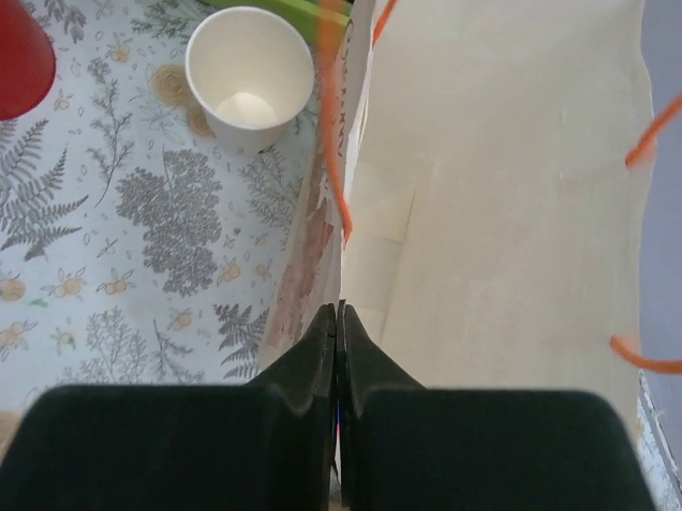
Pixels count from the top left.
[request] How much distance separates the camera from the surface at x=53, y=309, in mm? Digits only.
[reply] 344
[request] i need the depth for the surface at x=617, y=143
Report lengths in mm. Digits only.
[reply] 201
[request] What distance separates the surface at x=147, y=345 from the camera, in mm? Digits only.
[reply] 360
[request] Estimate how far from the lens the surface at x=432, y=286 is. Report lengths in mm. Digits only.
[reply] 286
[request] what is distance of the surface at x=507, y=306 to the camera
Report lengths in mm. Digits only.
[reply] 229
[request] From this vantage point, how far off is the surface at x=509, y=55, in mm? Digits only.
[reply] 209
